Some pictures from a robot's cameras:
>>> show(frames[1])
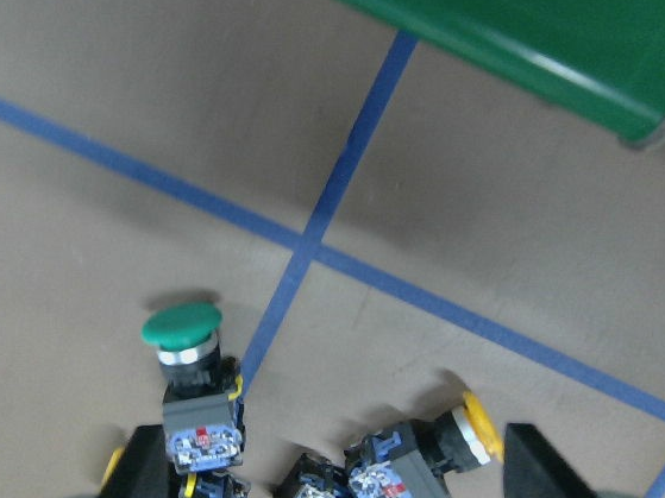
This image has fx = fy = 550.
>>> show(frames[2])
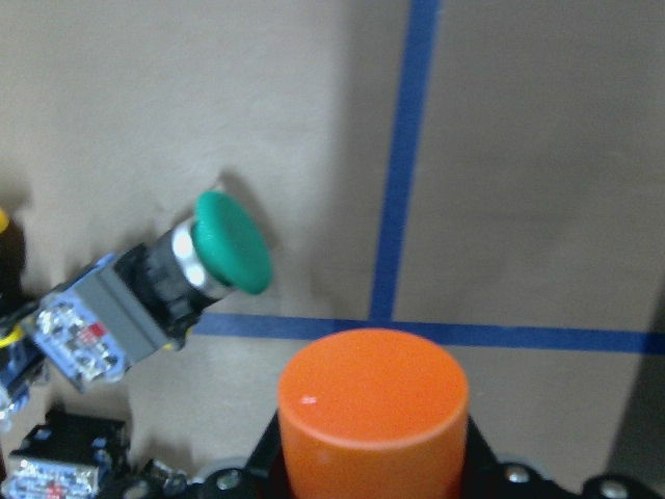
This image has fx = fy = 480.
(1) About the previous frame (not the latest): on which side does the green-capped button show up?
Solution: left
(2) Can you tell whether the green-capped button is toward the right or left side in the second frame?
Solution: left
